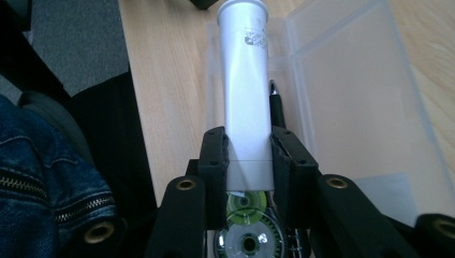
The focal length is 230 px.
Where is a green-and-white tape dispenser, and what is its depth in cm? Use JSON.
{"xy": [247, 223], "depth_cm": 15.3}
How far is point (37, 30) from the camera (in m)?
1.054
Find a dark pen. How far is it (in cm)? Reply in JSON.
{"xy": [276, 105], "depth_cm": 18.9}
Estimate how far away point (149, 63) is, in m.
0.219
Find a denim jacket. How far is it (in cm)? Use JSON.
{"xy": [37, 177], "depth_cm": 19.0}
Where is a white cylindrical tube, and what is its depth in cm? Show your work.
Position in the image: (247, 81)
Edges: (224, 96), (268, 94)
Size in pixels = √((268 - 224)² + (96 - 94)²) = 44 px
Actual size ≈ 2.0 cm
Distance from the camera = focal length × actual size / size in pixels = 230 × 2.0 / 44 = 10.5 cm
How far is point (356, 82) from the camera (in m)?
0.206
